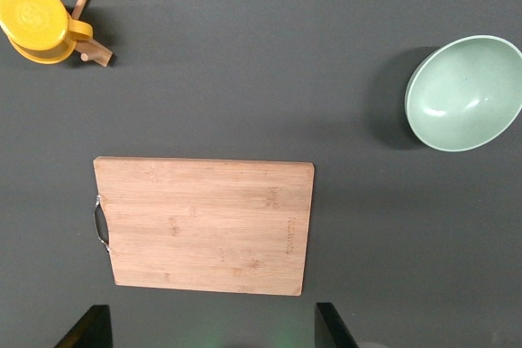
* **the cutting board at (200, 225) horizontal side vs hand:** left
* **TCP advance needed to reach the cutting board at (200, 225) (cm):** 39.4
